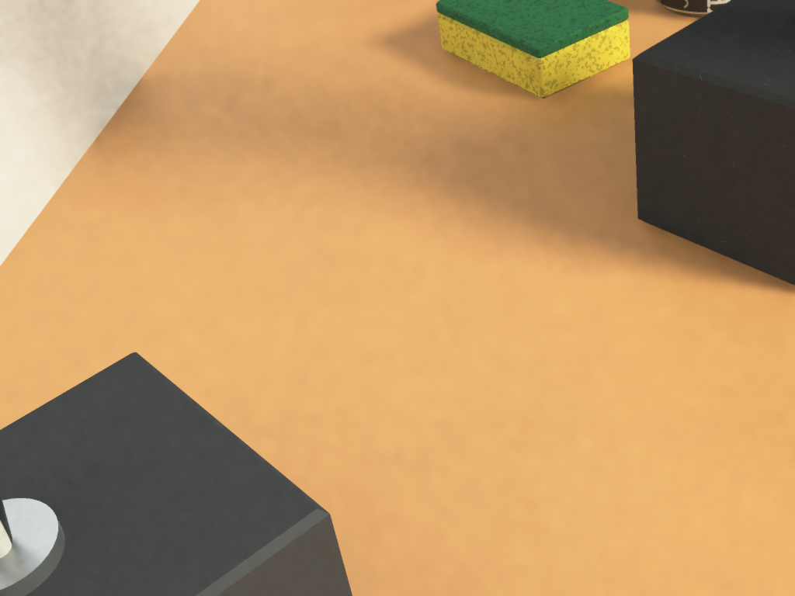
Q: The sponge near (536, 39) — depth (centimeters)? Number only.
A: 55.7
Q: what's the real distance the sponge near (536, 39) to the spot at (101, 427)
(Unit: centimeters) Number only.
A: 33.0
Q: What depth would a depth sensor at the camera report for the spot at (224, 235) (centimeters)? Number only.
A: 51.1
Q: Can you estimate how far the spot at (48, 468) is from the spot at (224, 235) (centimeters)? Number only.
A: 22.4
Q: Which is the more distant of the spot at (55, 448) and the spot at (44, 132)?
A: spot at (44, 132)
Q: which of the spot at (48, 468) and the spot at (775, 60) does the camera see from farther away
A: spot at (775, 60)
